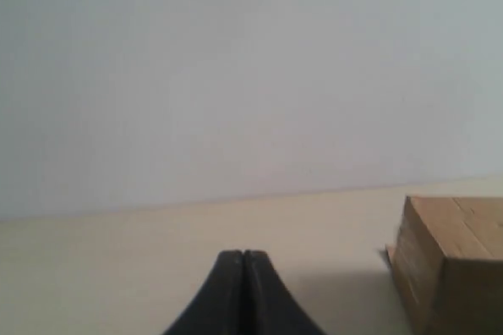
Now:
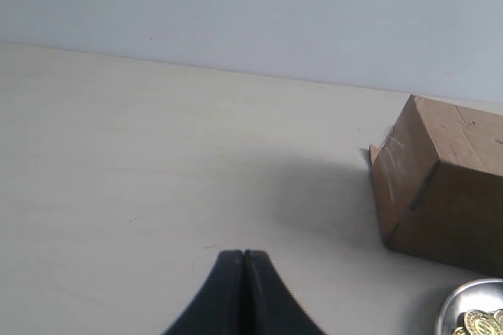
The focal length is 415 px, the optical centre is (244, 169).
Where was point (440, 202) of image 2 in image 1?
[460, 297]
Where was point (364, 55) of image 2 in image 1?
[361, 159]
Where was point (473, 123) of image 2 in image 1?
[472, 211]
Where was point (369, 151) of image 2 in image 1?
[385, 251]
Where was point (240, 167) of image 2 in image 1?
hidden
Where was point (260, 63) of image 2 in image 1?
[267, 185]
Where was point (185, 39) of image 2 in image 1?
[196, 178]
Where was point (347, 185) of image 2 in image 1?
[372, 292]
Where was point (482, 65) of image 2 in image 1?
[475, 147]
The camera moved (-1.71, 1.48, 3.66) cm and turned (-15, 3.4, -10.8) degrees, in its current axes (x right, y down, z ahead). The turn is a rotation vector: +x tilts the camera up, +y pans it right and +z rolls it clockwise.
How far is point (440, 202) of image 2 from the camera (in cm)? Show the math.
In image 1: (460, 297)
Lens distortion: small
Without the rotation = (460, 297) rotated by (15, -3.4, 10.8) degrees = (404, 216)
Shift in x = 404 - 440 = -36 px
Pixels from centre = 404 - 244 = 160 px
Depth = (focal length * move right - pixels from centre * move ahead) / shift = (415 * (-1.71) - 160 * 3.66) / (-36) = (-709.65 - 585.6) / (-36) = -1295.25 / (-36) = 36.0 cm
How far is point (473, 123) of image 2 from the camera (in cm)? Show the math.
In image 1: (472, 211)
Lens distortion: small
Without the rotation = (472, 211) rotated by (15, -3.4, 10.8) degrees = (439, 141)
Shift in x = 439 - 473 = -34 px
Pixels from centre = 439 - 244 = 195 px
Depth = (focal length * move right - pixels from centre * move ahead) / shift = (415 * (-1.71) - 195 * 3.66) / (-34) = (-709.65 - 713.7) / (-34) = -1423.35 / (-34) = 41.9 cm
